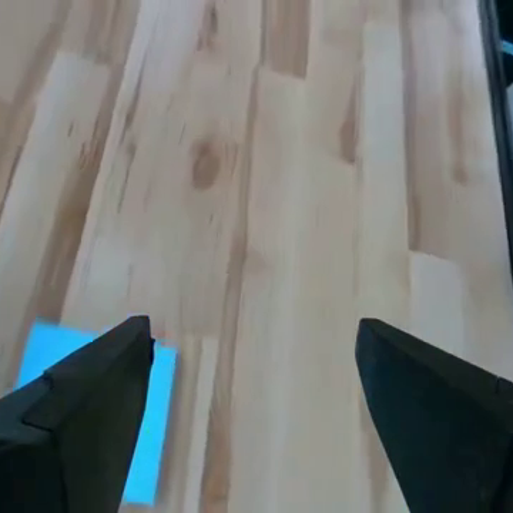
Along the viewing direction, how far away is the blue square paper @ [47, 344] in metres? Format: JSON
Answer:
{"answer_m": 0.235}
